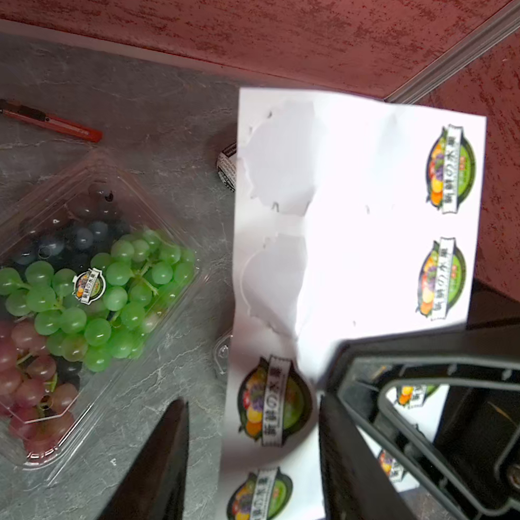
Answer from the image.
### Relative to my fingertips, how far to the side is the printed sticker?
0.4 cm right

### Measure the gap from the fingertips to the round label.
around 20.9 cm

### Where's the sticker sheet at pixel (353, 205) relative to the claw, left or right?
right

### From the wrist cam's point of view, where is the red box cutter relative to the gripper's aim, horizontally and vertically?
21.7 cm left / 0.0 cm up

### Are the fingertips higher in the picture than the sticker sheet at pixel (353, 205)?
no

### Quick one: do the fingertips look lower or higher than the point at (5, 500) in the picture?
higher

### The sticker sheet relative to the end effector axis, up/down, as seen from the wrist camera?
5.1 cm up

